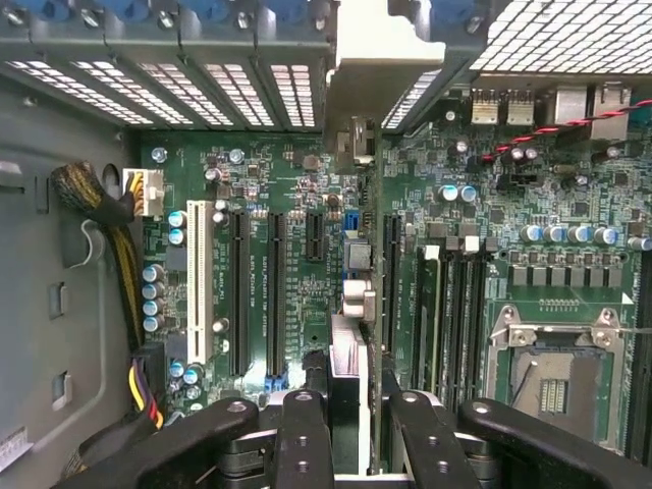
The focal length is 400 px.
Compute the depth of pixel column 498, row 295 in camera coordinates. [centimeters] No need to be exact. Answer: 22 centimeters
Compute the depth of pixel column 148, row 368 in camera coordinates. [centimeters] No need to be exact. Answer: 20 centimeters
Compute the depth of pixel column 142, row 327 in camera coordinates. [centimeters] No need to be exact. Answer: 22 centimeters
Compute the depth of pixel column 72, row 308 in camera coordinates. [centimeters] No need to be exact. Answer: 17 centimeters
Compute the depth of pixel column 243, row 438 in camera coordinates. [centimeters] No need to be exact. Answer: 10 centimeters
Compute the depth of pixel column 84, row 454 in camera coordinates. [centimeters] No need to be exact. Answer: 16 centimeters
